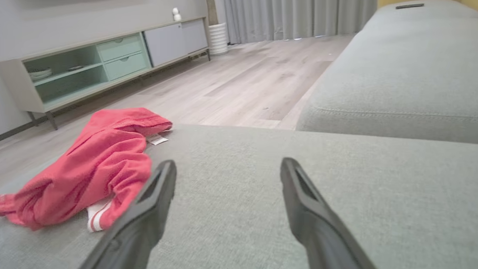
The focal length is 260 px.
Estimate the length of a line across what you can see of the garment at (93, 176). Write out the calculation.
Real size ≈ 24.8 cm
Edges: (33, 229), (162, 117)
Size in pixels = √((162 - 33)² + (229 - 117)²) = 171 px
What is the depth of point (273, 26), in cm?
365.5
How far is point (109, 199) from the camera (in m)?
0.289
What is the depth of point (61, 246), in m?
0.252
